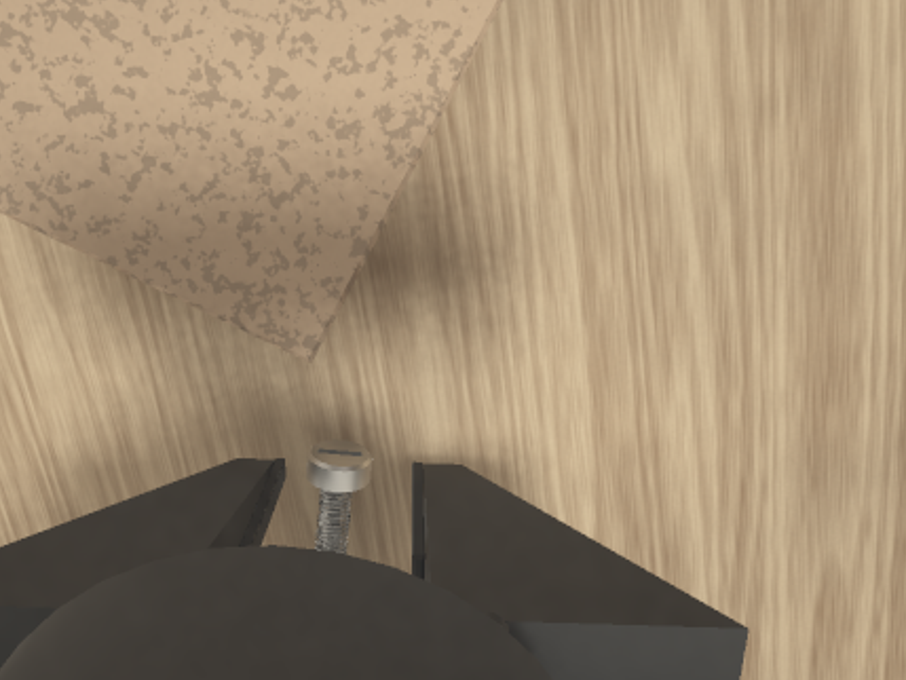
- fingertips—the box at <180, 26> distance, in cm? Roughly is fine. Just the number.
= 8
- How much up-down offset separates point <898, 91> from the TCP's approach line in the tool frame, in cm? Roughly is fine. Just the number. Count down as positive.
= -6
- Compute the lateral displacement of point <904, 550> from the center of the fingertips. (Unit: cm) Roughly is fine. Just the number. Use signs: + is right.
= 11
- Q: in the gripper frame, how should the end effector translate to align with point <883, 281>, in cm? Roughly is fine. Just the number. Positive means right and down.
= [9, -3]
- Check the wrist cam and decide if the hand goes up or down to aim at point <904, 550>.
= down
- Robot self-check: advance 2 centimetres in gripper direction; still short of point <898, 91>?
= Nope.
